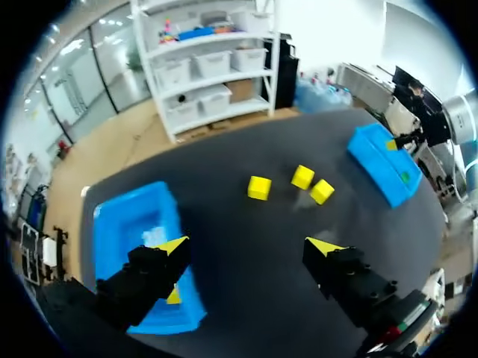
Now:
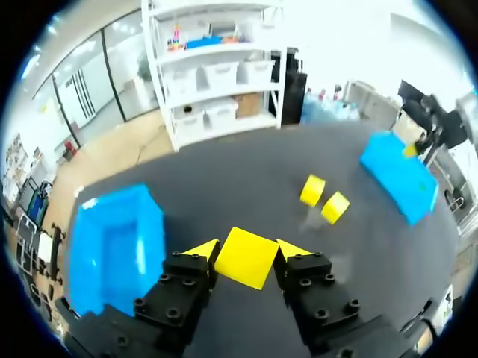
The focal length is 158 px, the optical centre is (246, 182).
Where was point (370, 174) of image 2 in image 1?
[356, 161]
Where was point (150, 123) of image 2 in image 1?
[143, 112]
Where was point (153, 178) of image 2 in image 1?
[162, 172]
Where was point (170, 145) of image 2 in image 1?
[165, 133]
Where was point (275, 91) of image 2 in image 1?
[268, 77]
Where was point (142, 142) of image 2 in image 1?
[136, 133]
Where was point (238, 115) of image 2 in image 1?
[232, 100]
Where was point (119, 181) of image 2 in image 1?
[129, 177]
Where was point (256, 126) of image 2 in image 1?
[250, 110]
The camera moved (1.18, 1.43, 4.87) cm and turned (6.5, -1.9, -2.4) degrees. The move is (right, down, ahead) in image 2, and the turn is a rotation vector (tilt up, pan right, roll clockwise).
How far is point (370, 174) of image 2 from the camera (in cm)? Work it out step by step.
Match in image 1: (356, 161)
Lens distortion: too large to triangulate
Estimated depth: about 29.3 cm
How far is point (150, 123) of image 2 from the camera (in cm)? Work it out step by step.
Match in image 1: (143, 112)
Lens distortion: too large to triangulate
Estimated depth: about 194.7 cm
